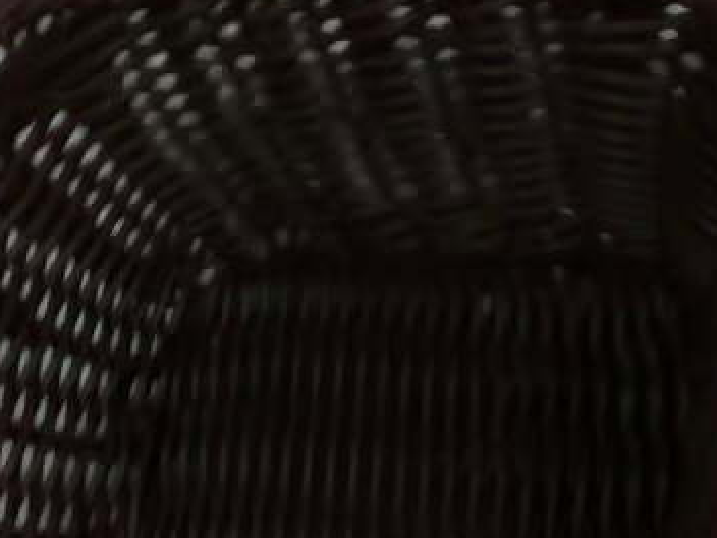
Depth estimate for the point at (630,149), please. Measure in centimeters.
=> 27 centimeters
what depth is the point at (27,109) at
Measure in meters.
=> 0.28 meters
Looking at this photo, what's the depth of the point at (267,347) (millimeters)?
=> 322 millimeters
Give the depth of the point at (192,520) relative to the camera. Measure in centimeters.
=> 31 centimeters
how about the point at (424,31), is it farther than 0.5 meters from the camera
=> No
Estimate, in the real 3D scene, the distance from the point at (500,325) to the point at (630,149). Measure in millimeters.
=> 60 millimeters
